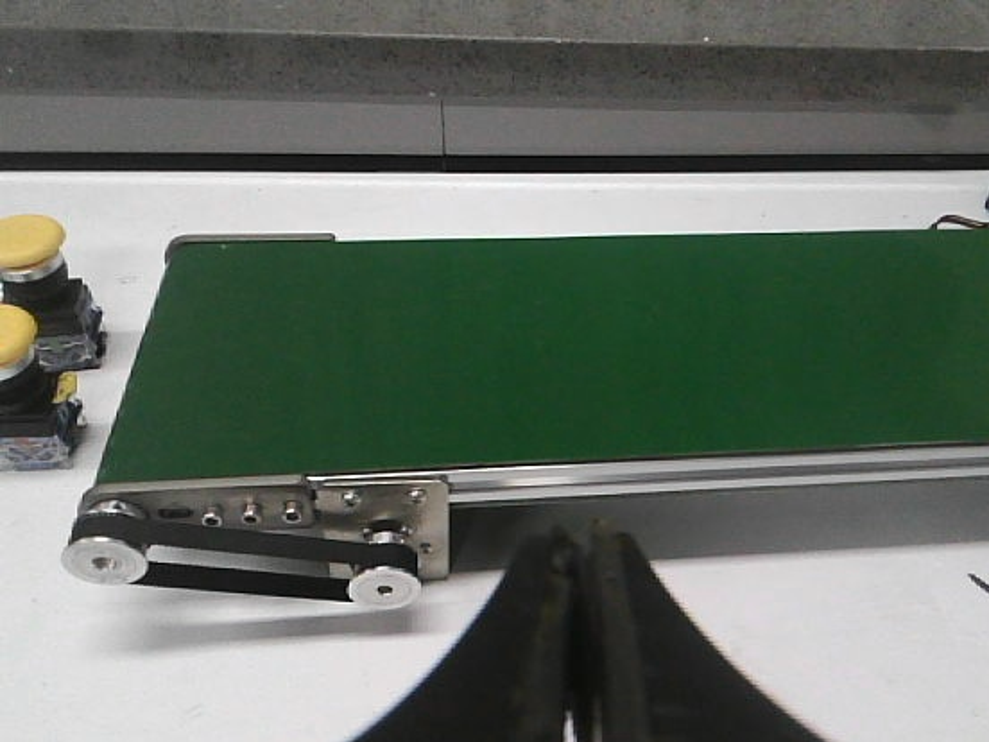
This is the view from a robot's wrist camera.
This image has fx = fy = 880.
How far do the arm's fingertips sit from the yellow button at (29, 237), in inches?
16.1in
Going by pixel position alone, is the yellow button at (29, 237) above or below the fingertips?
above
